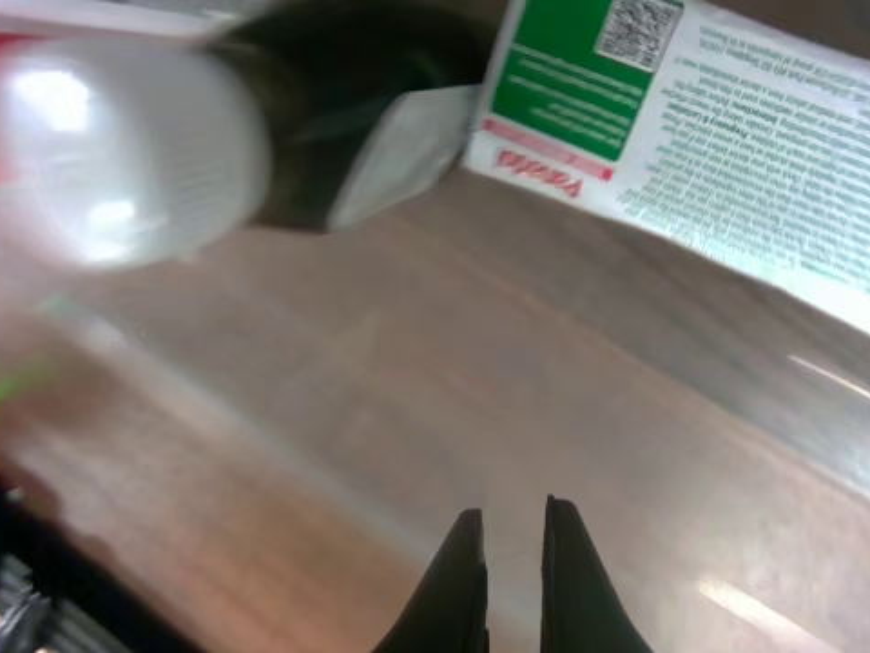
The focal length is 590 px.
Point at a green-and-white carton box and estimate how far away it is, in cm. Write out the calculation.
Location: (865, 184)
Endpoints: (741, 271), (815, 43)
Span in pixels = sqrt((815 - 741)^2 + (271 - 43)^2) = 240 px
Physical span ≈ 4.9 cm
Distance from the camera = focal length * physical span / span in pixels = 590 * 4.9 / 240 = 12.0 cm
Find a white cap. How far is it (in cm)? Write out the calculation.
Location: (116, 126)
Endpoints: (111, 38), (129, 266)
Span in pixels = sqrt((129 - 111)^2 + (266 - 38)^2) = 229 px
Physical span ≈ 3.4 cm
Distance from the camera = focal length * physical span / span in pixels = 590 * 3.4 / 229 = 8.8 cm
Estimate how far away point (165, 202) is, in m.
0.086
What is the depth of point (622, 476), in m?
0.201
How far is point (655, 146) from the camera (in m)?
0.131
